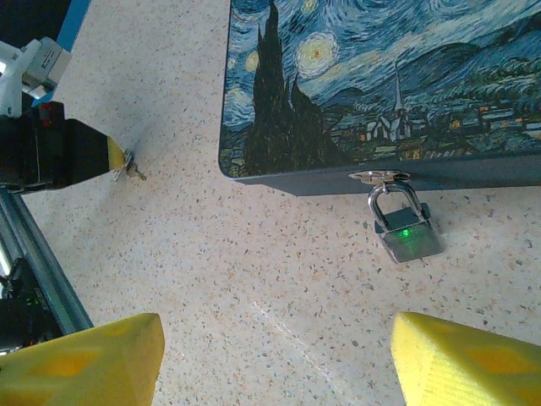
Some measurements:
- distance camera the padlock at (407, 234)
(a) 175 millimetres
(b) 362 millimetres
(c) 84 millimetres
- a
- distance camera the spot at pixel (437, 315)
(a) 183 millimetres
(b) 396 millimetres
- a
- distance camera the spot at pixel (98, 178)
(a) 254 millimetres
(b) 1022 millimetres
(c) 643 millimetres
(d) 404 millimetres
- d
- distance camera the spot at pixel (204, 315)
(a) 159 millimetres
(b) 278 millimetres
- b
- distance camera the spot at pixel (314, 324)
(a) 425 millimetres
(b) 223 millimetres
(c) 117 millimetres
- b
- distance camera the spot at pixel (443, 168)
(a) 138 millimetres
(b) 91 millimetres
- a
- From the camera, how far is the spot at pixel (226, 204)?
(a) 282 millimetres
(b) 2735 millimetres
(c) 1283 millimetres
(d) 602 millimetres
- a
- What's the distance to the spot at pixel (525, 334) from the camera position?
(a) 161 millimetres
(b) 100 millimetres
- a
